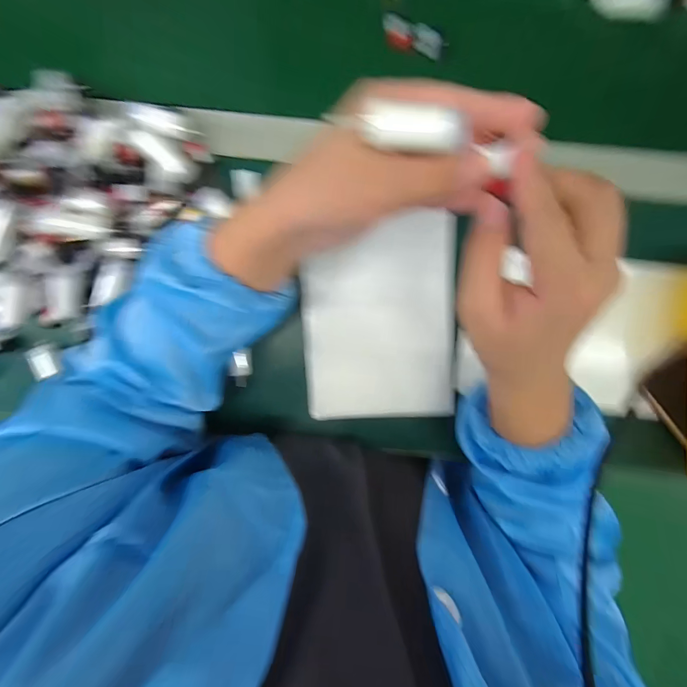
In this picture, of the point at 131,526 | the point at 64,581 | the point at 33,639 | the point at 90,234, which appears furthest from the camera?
the point at 90,234

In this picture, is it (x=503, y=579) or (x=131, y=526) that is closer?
(x=131, y=526)

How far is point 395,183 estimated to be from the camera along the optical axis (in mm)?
207

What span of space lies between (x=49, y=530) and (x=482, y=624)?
24.7 cm

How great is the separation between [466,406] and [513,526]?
0.379ft

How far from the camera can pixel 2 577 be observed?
0.154 metres

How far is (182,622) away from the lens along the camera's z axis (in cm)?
15.7

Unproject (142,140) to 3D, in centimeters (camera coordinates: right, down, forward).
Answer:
(-18.2, -18.4, 31.0)

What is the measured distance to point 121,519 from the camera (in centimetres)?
19.0

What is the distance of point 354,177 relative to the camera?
20.1cm

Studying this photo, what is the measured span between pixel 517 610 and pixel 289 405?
274mm

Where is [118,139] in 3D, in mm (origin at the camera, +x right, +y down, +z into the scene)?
(-199, -180, 302)

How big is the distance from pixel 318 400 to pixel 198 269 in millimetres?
197

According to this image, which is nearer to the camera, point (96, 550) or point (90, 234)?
point (96, 550)

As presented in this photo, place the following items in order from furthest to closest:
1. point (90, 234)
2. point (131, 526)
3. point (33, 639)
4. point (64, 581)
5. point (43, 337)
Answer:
point (43, 337), point (90, 234), point (131, 526), point (64, 581), point (33, 639)

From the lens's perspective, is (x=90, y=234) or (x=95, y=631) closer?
(x=95, y=631)

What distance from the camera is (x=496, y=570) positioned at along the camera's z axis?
0.270m

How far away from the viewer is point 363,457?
0.338 m

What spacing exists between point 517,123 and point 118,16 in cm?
43.1

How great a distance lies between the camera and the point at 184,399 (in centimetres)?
28.3

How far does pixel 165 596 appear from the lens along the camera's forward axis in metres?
0.163

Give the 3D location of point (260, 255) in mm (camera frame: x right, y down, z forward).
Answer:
(-53, -57, 220)

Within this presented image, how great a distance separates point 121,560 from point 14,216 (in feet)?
0.959
